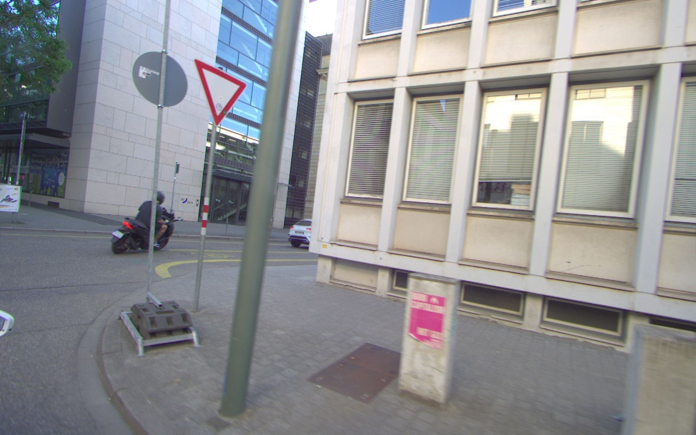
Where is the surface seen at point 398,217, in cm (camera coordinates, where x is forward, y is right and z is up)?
(690, 95, 18)

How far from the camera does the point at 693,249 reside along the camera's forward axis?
477 cm

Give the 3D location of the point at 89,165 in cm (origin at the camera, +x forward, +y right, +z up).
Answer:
(1932, -1403, 322)

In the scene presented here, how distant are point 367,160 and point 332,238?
178 cm

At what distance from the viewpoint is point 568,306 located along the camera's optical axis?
216 inches

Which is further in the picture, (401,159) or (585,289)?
(401,159)

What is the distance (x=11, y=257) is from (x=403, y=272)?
25.1 feet

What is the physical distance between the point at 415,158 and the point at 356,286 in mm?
2655

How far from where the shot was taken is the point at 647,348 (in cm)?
489

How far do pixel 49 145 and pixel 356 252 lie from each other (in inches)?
949

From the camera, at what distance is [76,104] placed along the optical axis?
20.3 m

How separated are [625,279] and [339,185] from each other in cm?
501

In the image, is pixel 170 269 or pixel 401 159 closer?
pixel 401 159

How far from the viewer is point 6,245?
8135mm

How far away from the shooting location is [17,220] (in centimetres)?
1237

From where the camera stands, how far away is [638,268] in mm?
4962

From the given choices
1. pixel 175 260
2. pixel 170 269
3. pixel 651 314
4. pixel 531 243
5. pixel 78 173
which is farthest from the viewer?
pixel 78 173

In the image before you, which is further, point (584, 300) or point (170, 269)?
point (170, 269)

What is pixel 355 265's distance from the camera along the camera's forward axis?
7376 mm

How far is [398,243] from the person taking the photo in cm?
686

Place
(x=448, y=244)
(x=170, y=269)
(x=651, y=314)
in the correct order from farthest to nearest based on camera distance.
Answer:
(x=170, y=269)
(x=448, y=244)
(x=651, y=314)

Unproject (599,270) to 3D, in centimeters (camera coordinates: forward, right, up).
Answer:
(529, 369, -61)

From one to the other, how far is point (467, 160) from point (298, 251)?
35.2ft
